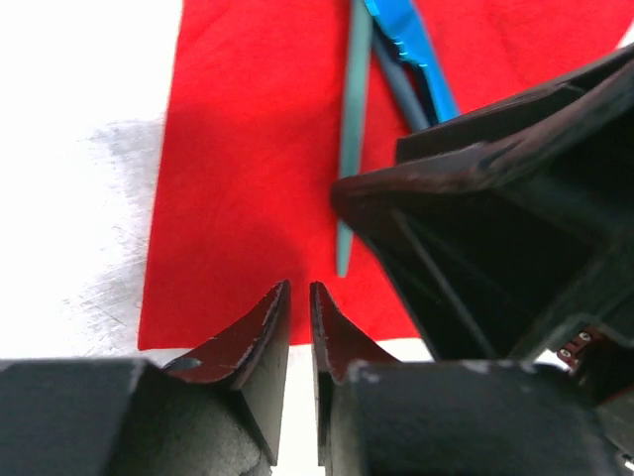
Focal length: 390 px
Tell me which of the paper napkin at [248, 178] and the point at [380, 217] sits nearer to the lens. point at [380, 217]
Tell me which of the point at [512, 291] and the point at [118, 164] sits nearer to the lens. point at [512, 291]
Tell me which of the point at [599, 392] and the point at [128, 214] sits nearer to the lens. point at [599, 392]
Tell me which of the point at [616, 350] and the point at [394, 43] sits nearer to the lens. point at [616, 350]
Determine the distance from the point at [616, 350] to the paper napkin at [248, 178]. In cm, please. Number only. 12.1
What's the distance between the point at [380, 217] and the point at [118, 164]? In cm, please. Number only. 8.6
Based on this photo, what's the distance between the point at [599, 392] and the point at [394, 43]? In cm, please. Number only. 13.5
